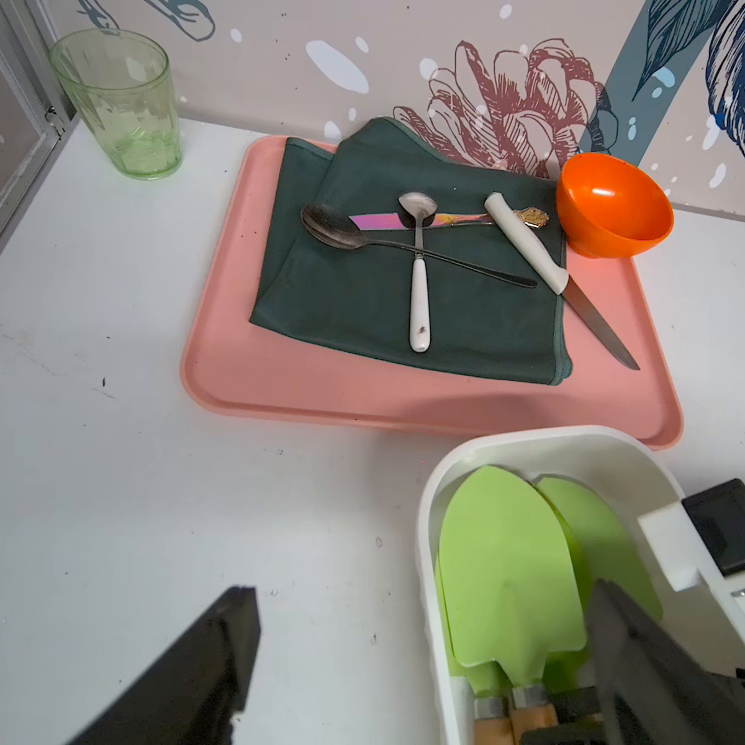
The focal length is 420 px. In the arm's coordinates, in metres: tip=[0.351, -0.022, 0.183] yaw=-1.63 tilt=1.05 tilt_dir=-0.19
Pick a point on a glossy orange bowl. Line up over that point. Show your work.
Glossy orange bowl: pixel (611, 203)
Where the gripper would land: (358, 627)
Gap right in the picture: about 0.225 m
Gap up in the picture: about 0.347 m
Picture right, in the arm's axes = (cos(yaw), sin(yaw)) = (cos(-1.63), sin(-1.63)) = (-0.059, -0.998)
Picture up, in the arm's axes = (-sin(yaw), cos(yaw)) = (0.998, -0.059)
Move = gap right * picture right + gap up * picture up = 0.225 * (-0.059, -0.998) + 0.347 * (0.998, -0.059) = (0.333, -0.245) m
Goal = tip + move = (0.351, -0.022) + (0.333, -0.245) = (0.684, -0.267) m
Length of the move = sqrt(0.333^2 + (-0.245)^2) = 0.413 m
Already lined up (within 0.02 m)? 0.413 >= 0.02, so no
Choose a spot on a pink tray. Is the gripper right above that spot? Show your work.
Pink tray: pixel (251, 374)
Where the gripper would land: (358, 627)
Gap right in the picture: about -0.086 m
Gap up in the picture: about 0.142 m
Picture right, in the arm's axes = (cos(yaw), sin(yaw)) = (cos(-1.63), sin(-1.63)) = (-0.059, -0.998)
Picture up, in the arm's axes = (-sin(yaw), cos(yaw)) = (0.998, -0.059)
Move = gap right * picture right + gap up * picture up = -0.086 * (-0.059, -0.998) + 0.142 * (0.998, -0.059) = (0.147, 0.077) m
Goal = tip + move = (0.351, -0.022) + (0.147, 0.077) = (0.498, 0.055) m
Length of the move = sqrt(0.147^2 + 0.077^2) = 0.166 m
Lined up (within 0.02 m)? 0.166 >= 0.02, so no
